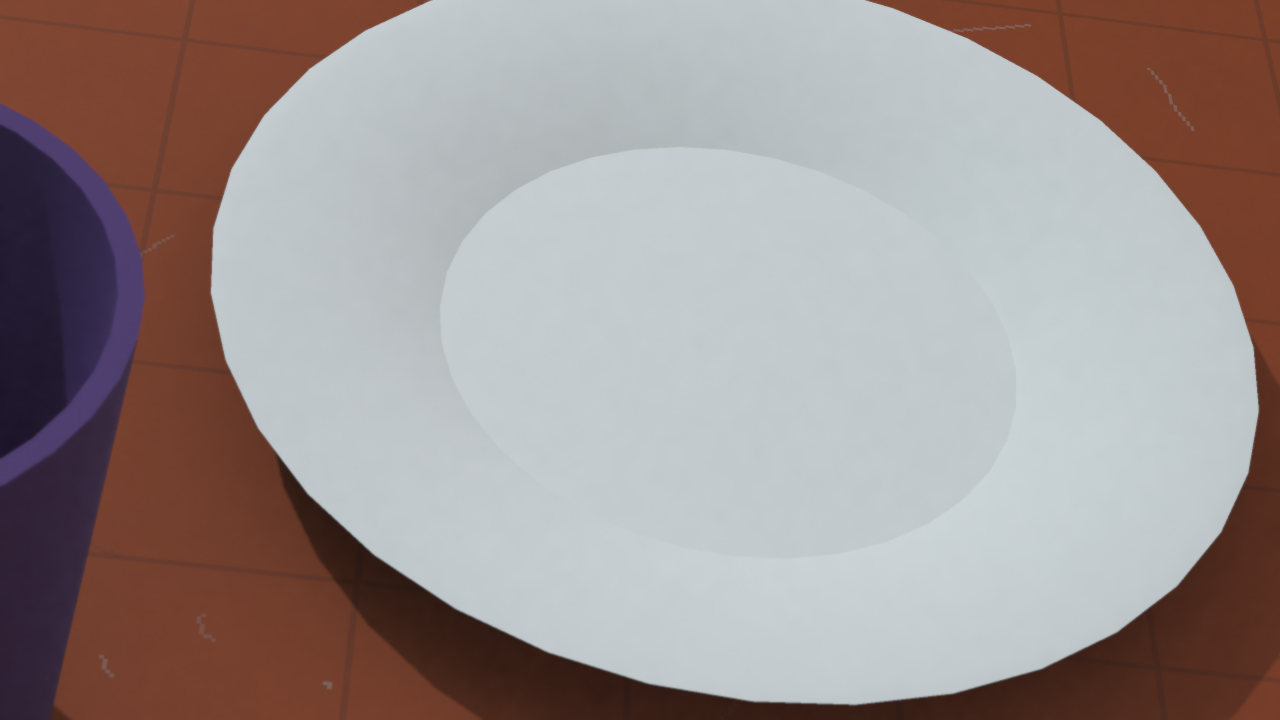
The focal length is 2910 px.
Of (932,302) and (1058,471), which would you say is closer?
(1058,471)

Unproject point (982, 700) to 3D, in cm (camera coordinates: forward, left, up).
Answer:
(41.7, -4.9, -4.9)

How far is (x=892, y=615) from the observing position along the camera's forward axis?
0.410 m

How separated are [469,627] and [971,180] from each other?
0.417 feet

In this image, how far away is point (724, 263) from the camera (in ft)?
1.539

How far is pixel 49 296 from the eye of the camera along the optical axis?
13.82 inches

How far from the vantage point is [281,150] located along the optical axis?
0.457 m

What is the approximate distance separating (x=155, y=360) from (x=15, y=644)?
0.112 m

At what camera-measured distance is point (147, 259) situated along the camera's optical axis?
456 millimetres

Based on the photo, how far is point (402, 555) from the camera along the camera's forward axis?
400 millimetres

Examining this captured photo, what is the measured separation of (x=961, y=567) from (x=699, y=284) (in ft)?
0.234

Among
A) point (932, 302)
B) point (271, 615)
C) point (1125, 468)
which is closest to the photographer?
point (271, 615)

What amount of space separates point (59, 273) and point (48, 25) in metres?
0.156

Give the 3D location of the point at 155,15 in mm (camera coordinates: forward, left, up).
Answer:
(499, 83, 59)

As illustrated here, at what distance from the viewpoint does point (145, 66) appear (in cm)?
48.9

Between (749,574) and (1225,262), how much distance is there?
12.3 centimetres

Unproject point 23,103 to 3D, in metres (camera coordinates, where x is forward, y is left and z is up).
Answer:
(0.478, 0.101, 0.042)

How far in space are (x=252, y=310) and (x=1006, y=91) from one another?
14.2 centimetres

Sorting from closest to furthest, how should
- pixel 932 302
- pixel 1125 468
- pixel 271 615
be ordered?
pixel 271 615, pixel 1125 468, pixel 932 302

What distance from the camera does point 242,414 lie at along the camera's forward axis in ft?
1.428

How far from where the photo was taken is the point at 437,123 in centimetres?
47.3

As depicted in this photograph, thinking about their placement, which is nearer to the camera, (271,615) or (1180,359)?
(271,615)

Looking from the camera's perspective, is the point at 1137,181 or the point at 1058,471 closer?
the point at 1058,471
